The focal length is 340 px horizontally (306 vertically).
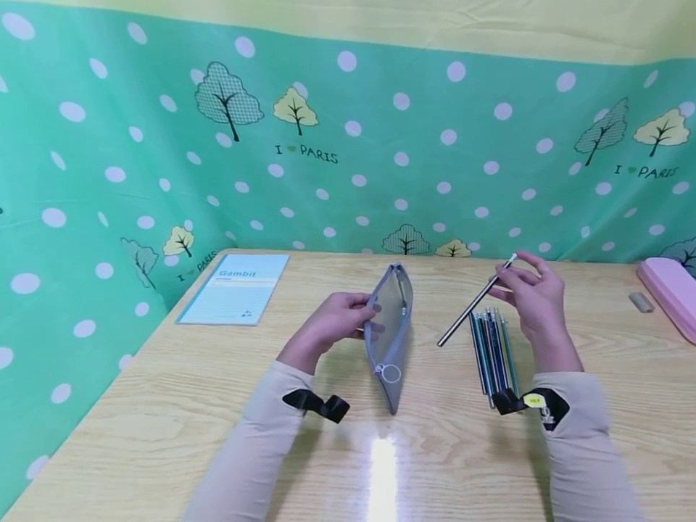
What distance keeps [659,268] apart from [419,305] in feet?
1.569

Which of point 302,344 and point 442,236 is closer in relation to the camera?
point 302,344

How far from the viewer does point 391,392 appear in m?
0.441

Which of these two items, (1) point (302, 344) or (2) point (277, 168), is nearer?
(1) point (302, 344)

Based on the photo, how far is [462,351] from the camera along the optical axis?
1.748ft

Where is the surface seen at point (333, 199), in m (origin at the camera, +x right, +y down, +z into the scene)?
(-0.026, -0.134, 0.675)

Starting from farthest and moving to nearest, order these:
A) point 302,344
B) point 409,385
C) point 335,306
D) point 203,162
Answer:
point 203,162 > point 409,385 > point 335,306 > point 302,344

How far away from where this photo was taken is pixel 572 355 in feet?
1.113

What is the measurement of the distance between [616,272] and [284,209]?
2.354 ft

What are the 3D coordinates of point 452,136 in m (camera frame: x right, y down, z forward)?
(0.170, -0.225, 0.533)

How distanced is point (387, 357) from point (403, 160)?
0.369 metres

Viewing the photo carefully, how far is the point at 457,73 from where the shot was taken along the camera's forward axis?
467mm

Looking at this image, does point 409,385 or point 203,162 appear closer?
point 409,385

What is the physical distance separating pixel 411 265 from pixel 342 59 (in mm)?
427

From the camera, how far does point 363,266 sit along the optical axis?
740 millimetres

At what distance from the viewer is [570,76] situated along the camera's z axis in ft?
1.439

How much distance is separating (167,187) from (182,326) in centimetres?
28.8

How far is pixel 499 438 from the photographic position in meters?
0.422

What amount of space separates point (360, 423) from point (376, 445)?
0.127ft

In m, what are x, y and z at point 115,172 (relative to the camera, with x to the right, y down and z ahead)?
(-0.362, -0.155, 0.596)

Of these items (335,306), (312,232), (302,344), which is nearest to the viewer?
(302,344)

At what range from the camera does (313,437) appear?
1.493 feet

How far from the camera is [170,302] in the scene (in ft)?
2.365
